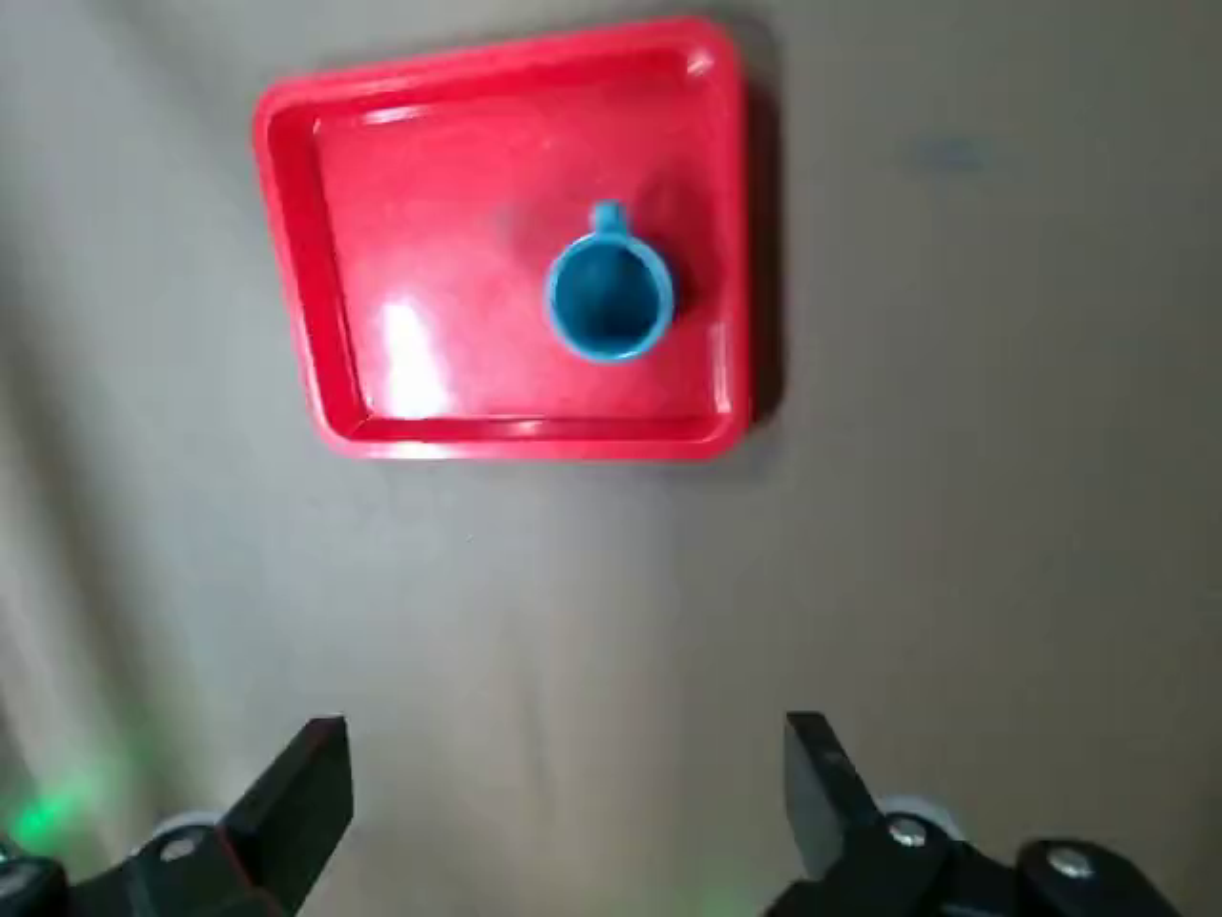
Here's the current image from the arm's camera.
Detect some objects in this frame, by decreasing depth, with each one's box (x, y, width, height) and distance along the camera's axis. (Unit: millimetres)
- red plastic tray: [254, 19, 496, 441], 520 mm
- blue mug: [546, 203, 128, 160], 498 mm

